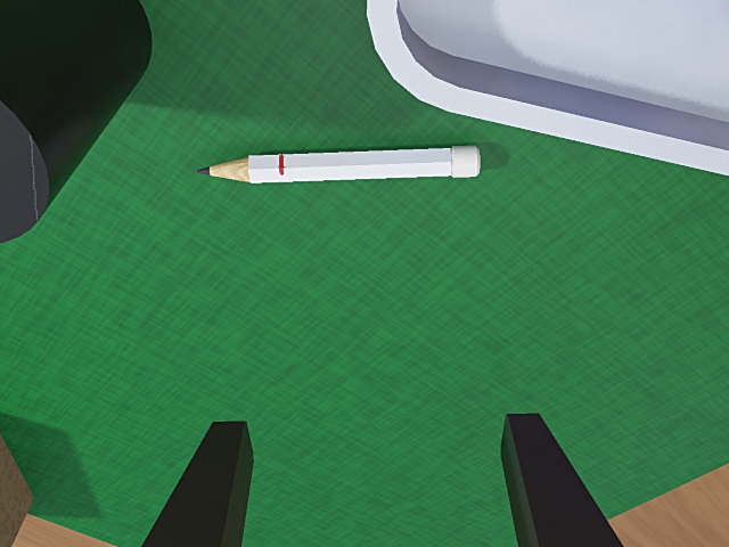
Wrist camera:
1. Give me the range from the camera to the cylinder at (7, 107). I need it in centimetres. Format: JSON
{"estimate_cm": 12.5}
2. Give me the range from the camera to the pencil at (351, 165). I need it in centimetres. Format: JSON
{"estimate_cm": 20.6}
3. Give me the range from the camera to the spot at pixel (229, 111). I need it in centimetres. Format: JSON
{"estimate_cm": 20.6}
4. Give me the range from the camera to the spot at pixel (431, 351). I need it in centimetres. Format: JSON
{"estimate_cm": 27.3}
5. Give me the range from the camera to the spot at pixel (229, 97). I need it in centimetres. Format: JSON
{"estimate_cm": 20.3}
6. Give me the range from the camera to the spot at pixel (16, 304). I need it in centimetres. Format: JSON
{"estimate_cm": 26.2}
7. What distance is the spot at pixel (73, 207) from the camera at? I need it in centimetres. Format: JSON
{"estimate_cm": 23.1}
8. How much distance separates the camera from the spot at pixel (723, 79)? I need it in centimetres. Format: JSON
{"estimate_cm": 19.1}
